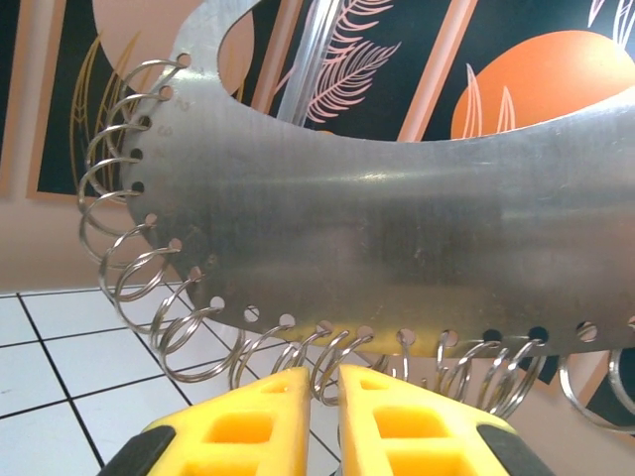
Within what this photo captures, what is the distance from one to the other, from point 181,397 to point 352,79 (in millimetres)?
587

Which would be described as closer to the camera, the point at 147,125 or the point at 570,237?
the point at 570,237

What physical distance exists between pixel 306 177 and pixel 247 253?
0.079 ft

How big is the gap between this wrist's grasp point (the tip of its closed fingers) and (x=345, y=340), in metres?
0.012

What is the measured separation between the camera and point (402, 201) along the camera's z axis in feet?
0.290

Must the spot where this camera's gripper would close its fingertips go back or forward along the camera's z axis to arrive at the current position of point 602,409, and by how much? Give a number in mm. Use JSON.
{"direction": "forward", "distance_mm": 371}

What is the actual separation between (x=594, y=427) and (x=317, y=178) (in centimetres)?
55.8

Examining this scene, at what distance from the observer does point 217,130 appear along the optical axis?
0.100 m

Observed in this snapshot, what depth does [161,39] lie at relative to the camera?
1.876 ft

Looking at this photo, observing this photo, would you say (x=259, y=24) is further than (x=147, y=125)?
Yes

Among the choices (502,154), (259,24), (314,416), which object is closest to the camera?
(502,154)

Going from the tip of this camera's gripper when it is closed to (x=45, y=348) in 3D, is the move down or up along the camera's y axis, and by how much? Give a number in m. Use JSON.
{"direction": "down", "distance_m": 0.082}

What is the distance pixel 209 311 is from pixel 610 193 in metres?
0.094

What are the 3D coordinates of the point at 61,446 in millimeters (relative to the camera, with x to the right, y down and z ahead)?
(-215, 172, 325)

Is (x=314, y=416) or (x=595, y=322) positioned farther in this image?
(x=314, y=416)

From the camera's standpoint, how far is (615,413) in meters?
0.456

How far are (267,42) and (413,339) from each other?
2.371 ft

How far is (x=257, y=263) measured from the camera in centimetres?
9.8

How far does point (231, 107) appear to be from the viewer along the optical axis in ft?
0.327

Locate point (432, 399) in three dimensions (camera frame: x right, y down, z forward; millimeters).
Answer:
(21, 29, 72)

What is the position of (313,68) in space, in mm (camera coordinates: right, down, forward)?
(-8, -334, 753)

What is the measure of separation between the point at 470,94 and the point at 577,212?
0.565 metres

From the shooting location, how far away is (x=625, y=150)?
0.258 feet

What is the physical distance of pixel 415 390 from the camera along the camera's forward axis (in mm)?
76

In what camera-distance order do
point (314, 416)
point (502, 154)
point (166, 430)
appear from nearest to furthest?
1. point (166, 430)
2. point (502, 154)
3. point (314, 416)

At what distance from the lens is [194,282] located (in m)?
0.098

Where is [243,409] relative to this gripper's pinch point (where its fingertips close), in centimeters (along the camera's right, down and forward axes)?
(-1.5, -0.4, -2.2)
